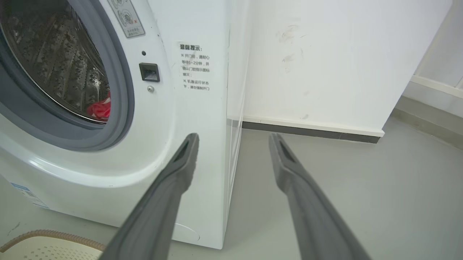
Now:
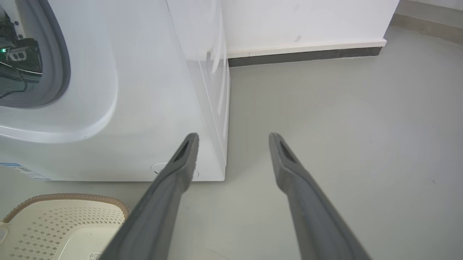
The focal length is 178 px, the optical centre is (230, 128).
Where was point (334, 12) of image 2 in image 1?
[340, 102]
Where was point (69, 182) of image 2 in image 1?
[65, 215]
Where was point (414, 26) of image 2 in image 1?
[410, 121]
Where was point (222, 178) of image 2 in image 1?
[220, 246]
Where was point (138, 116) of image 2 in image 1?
hidden
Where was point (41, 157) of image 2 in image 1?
[55, 190]
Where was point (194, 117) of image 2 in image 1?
[215, 191]
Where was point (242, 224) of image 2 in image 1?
out of view
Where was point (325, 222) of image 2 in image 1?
on the gripper
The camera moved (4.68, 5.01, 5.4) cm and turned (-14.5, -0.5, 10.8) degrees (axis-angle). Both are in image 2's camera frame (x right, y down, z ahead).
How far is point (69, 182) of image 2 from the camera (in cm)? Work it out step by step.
In image 1: (65, 215)
Lens distortion: too large to triangulate
Depth by eye ≈ 54.4 cm
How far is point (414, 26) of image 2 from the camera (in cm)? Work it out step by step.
In image 1: (410, 121)
Lens distortion: too large to triangulate
Depth by eye ≈ 86.3 cm
